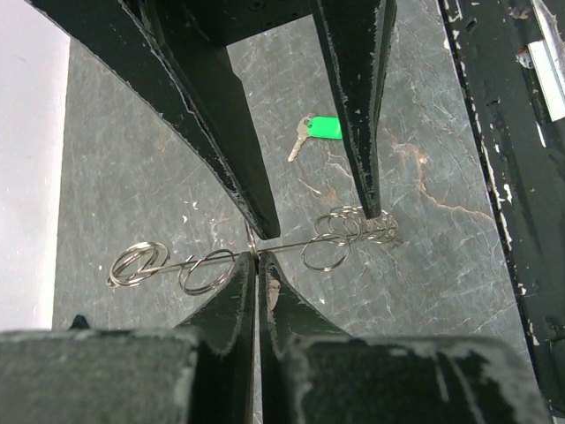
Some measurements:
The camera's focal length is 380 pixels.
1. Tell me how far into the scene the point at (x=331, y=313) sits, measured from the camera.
369 millimeters.
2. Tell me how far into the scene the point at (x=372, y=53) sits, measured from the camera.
93 millimeters.
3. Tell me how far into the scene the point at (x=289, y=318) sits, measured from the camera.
86 millimeters.
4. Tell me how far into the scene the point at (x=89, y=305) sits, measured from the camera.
596 millimeters.
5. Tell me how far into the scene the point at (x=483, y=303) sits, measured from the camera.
302 millimeters.
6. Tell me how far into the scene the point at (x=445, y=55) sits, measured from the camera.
351 millimeters.
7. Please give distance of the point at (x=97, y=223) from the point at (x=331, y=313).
447 millimeters.
